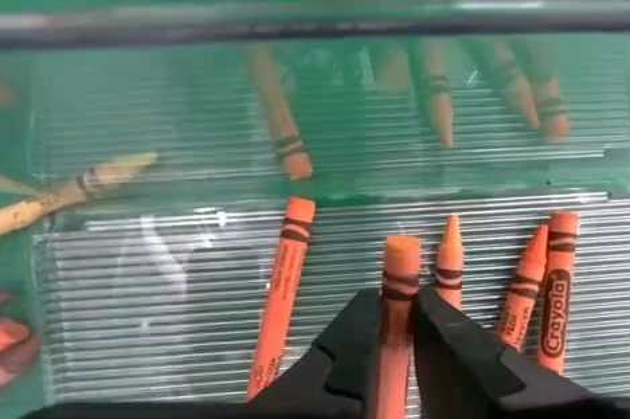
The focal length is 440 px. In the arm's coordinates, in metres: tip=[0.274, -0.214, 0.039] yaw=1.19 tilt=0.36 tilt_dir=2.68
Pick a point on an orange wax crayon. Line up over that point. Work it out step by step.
Orange wax crayon: at (394, 335)
Going straight down, the gripper lands at: (389, 292)
Error right in the image ≈ -0.003 m
Error up in the image ≈ -0.004 m
Image right, in the arm's axes = (cos(yaw), sin(yaw)) = (cos(1.19), sin(1.19)) = (0.372, 0.928)
Image up, in the arm's axes = (-sin(yaw), cos(yaw)) = (-0.928, 0.372)
Move = error right · image right + error up · image up = -0.003 · (0.372, 0.928) + (-0.004) · (-0.928, 0.372) = (0.003, -0.004) m
New position = tip + move = (0.274, -0.214) + (0.003, -0.004) = (0.277, -0.218) m
Length of the move = √(0.003² + (-0.004)²) = 0.005 m
Lined up before moving (within 0.02 m)? 0.005 < 0.02, so yes
